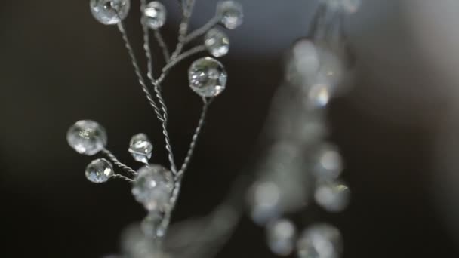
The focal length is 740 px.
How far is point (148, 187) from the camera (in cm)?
12.8
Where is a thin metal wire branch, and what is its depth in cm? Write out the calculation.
Pixel: (138, 71)
Edge pixels: (118, 23), (160, 120)
Size in the image = √((160 − 118)² + (120 − 23)²) = 106 px
Real size ≈ 1.9 cm
Distance from the camera = focal length × real size ÷ size in the image = 740 × 1.9 ÷ 106 = 13.3 cm
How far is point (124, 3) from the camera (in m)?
0.134
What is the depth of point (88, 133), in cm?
13.4
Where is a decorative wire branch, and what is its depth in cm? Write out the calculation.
Pixel: (195, 138)
Edge pixels: (180, 178), (208, 99)
Size in the image = √((208 − 180)² + (178 − 99)²) = 84 px
Real size ≈ 1.5 cm
Distance from the camera = focal length × real size ÷ size in the image = 740 × 1.5 ÷ 84 = 13.2 cm
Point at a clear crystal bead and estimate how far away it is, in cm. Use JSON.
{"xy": [153, 187], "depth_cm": 12.8}
